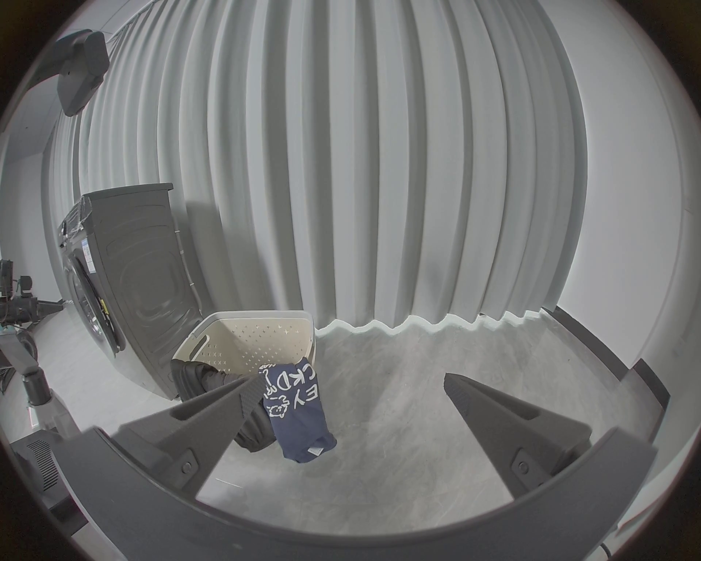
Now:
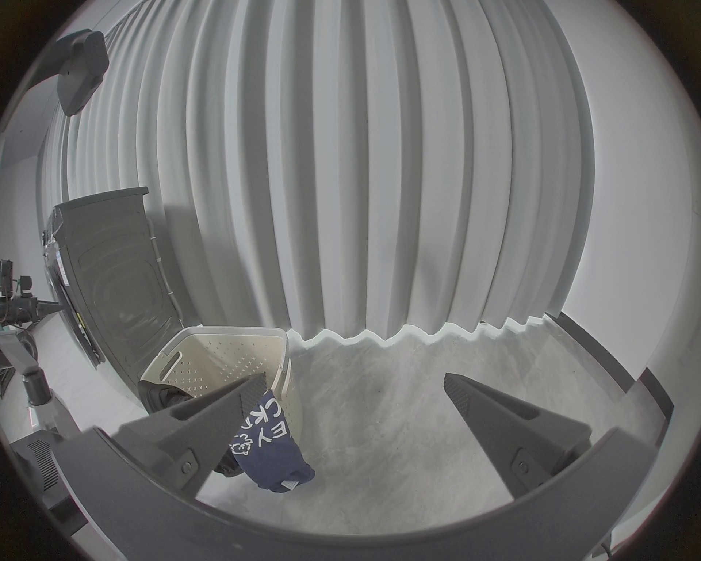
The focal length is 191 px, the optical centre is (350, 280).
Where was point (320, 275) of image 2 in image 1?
[333, 268]
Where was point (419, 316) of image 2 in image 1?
[423, 307]
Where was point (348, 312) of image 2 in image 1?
[359, 303]
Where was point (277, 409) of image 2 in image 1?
[312, 373]
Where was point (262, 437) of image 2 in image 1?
[297, 399]
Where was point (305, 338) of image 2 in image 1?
[318, 326]
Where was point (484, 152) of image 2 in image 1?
[482, 158]
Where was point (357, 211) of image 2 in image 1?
[369, 211]
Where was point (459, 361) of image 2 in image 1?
[460, 347]
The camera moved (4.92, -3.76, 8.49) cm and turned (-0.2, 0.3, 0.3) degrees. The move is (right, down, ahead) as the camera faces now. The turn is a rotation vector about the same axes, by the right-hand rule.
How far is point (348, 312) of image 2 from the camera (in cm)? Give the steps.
In image 1: (359, 303)
Lens distortion: small
Without the rotation = (359, 303) rotated by (0.2, -0.3, -0.3) degrees = (358, 302)
Parallax in x = 358 - 348 = 10 px
Pixels from centre = 358 - 350 = 8 px
Depth = (focal length * move right - pixels from centre * move ahead) / parallax = (191 * 4.92 - 8 * 8.49) / 10 = (939.72 - 67.92) / 10 = 871.8 / 10 = 87.2 cm
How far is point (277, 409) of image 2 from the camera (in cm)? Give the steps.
In image 1: (312, 373)
Lens distortion: too large to triangulate
Estimated depth: about 28.8 cm
